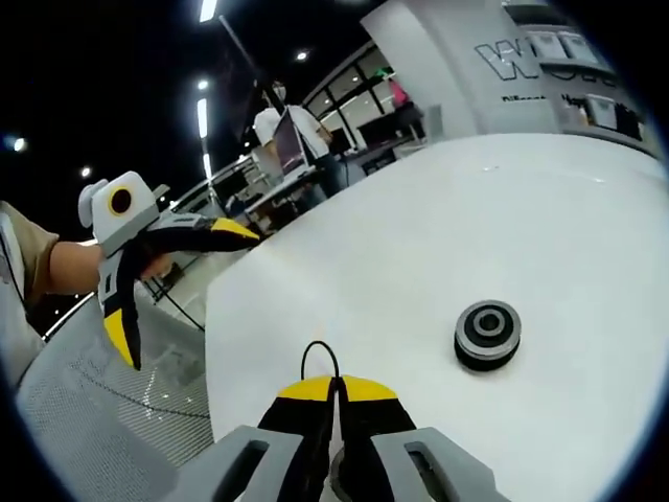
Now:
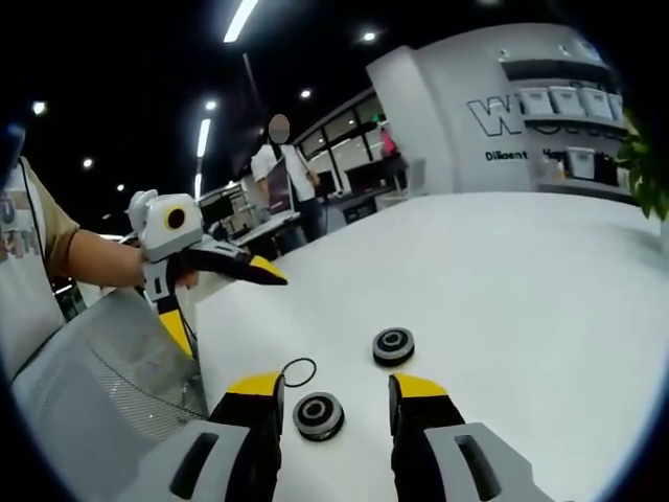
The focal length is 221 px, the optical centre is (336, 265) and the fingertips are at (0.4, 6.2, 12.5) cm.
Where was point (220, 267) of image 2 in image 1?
[185, 242]
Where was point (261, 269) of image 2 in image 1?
[226, 232]
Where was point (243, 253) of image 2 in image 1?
[204, 219]
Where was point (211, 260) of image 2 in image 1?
[175, 237]
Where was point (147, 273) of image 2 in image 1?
[102, 271]
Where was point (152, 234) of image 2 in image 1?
[99, 226]
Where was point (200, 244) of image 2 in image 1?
[157, 222]
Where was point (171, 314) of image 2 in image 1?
[114, 315]
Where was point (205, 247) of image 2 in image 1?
[163, 224]
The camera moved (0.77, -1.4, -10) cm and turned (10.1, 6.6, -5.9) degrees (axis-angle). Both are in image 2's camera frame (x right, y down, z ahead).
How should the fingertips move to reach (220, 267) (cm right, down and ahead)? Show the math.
Match in image 1: (185, 242)
Lens distortion: large, but it mostly cancels out here
Corrected for the turn = (185, 242) rotated by (-10.1, -6.6, 5.9) degrees = (148, 263)
Shift in x = 148 - 220 = -72 px
Pixels from centre = 148 - 336 = -188 px
Depth = (focal length × move right - pixels from centre × move ahead) / shift = (221 × 0.77 - (-188) × (-10)) / (-72) = (170.17 - 1880) / (-72) = -1709.83 / (-72) = 23.7 cm
Right of the camera ≈ -13.9 cm
Down from the camera ≈ 0.2 cm
From the fingertips = (right, down, depth) - fingertips = (-13.9, 0.2, 23.7) - (0.4, 6.2, 12.5) = (-14.3, -6.0, 11.2) cm
Between the fingers? no
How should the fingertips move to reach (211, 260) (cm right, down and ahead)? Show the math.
Match in image 1: (175, 237)
Lens distortion: too large to triangulate
Estimated depth ≈ 23.0 cm
Right of the camera ≈ -14.7 cm
Down from the camera ≈ -0.6 cm
From the fingertips = (right, down, depth) - fingertips = (-14.7, -0.6, 23.0) - (0.4, 6.2, 12.5) = (-15.1, -6.8, 10.5) cm
Between the fingers? no
